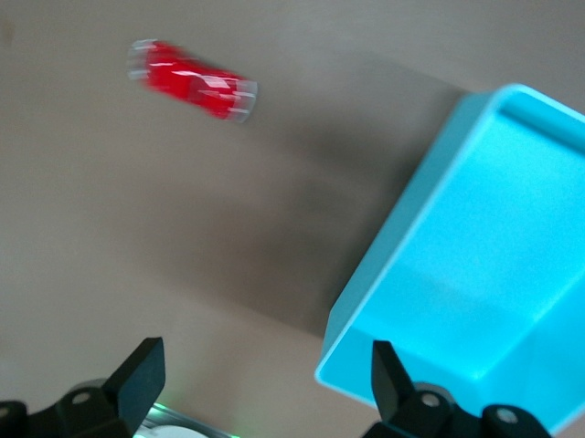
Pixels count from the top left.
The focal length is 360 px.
Q1. Need to know: does aligning with the blue box at (468, 278) require a leftward move of the jaws?
A1. no

Q2. How far is the blue box at (468, 278) beyond where the jaws currently end, along the gripper axis in inches?
A2. 9.3 inches

